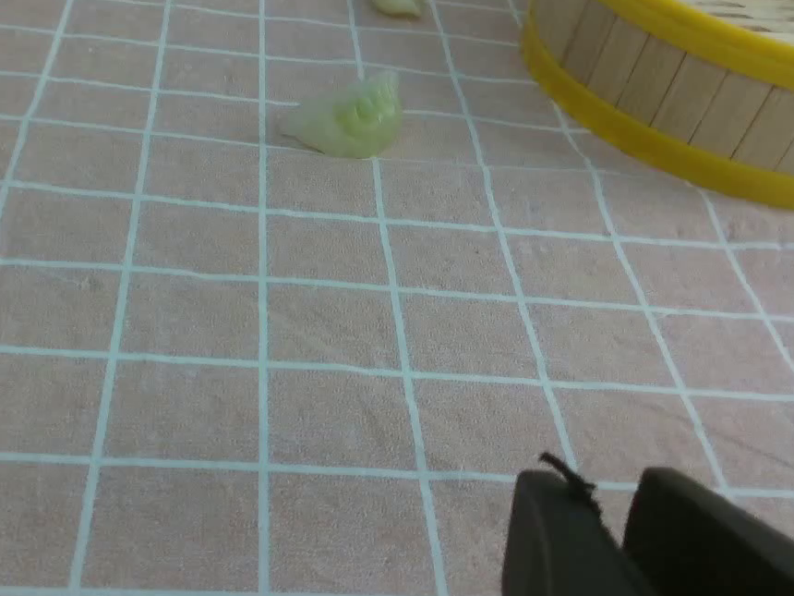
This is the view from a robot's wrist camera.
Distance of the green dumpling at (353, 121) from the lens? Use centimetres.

About 35.9 centimetres.

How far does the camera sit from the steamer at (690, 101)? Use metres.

About 0.361 metres.

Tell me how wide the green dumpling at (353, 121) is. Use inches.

About 1.8 inches.

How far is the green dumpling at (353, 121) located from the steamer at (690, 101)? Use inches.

About 5.7 inches.

